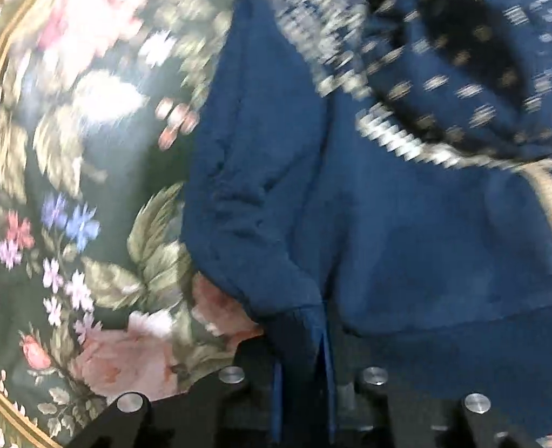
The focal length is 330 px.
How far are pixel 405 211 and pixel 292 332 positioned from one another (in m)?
0.079

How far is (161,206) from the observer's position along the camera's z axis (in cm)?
12.5

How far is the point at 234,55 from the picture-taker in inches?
5.36

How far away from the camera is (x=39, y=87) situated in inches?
3.67

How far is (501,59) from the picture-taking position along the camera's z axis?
132 mm

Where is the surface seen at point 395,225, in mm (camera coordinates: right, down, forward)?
(50, 1, 134)

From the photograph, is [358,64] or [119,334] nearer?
[119,334]

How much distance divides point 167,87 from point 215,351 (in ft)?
0.357

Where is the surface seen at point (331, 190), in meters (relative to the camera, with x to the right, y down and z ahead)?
(0.023, -0.014, 0.132)

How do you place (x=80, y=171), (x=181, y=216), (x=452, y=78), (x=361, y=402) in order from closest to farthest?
(x=361, y=402) < (x=80, y=171) < (x=181, y=216) < (x=452, y=78)

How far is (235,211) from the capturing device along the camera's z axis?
0.118m

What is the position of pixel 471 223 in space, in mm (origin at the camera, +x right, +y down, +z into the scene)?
(89, 0, 132)

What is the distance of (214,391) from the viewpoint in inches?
2.85

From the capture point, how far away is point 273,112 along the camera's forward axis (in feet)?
0.441

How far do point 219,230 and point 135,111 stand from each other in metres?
0.058

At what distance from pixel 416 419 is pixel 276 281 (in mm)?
59

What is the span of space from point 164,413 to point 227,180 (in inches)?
3.28

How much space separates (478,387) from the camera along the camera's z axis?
9.9 cm

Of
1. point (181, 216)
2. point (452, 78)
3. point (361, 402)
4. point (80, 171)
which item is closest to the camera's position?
point (361, 402)

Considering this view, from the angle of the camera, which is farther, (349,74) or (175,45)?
(349,74)

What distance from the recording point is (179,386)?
0.119m

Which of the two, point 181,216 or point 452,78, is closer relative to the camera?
point 181,216

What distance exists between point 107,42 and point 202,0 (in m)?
0.057
